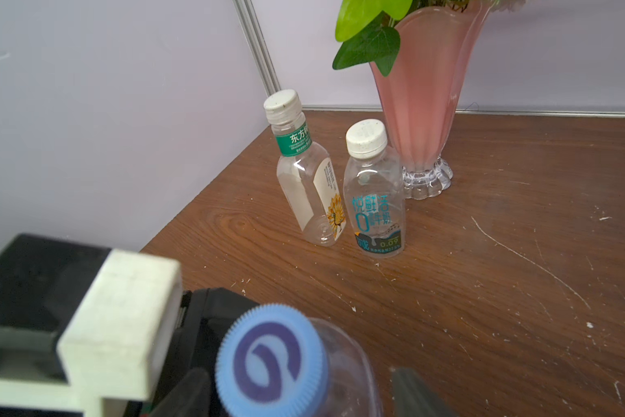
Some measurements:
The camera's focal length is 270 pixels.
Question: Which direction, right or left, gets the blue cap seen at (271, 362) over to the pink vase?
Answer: right

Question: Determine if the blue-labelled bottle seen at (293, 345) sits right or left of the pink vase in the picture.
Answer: left

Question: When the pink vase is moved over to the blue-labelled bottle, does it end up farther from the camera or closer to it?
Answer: closer

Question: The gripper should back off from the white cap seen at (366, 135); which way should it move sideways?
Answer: left

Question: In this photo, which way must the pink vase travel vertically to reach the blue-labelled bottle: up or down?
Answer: down

